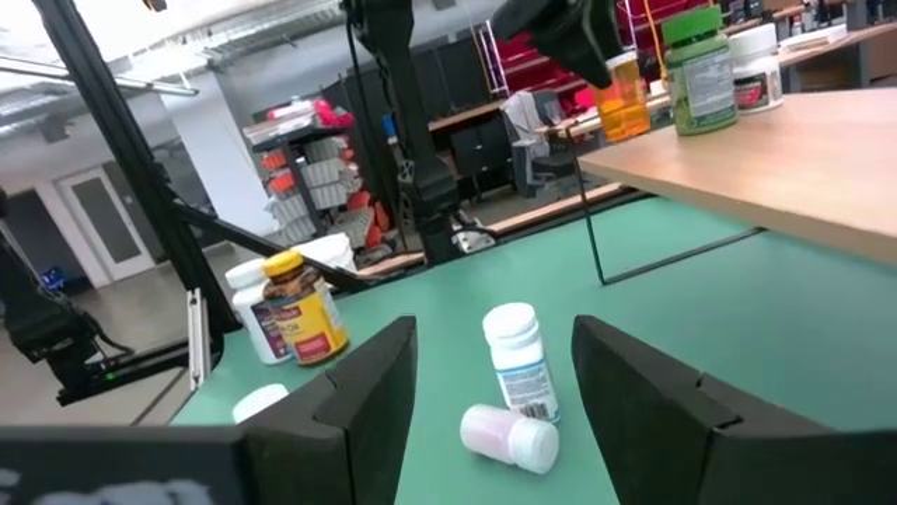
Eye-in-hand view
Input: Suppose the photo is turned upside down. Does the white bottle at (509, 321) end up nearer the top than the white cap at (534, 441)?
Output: No.
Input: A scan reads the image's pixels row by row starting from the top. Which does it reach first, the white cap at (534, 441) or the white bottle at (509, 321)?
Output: The white bottle.
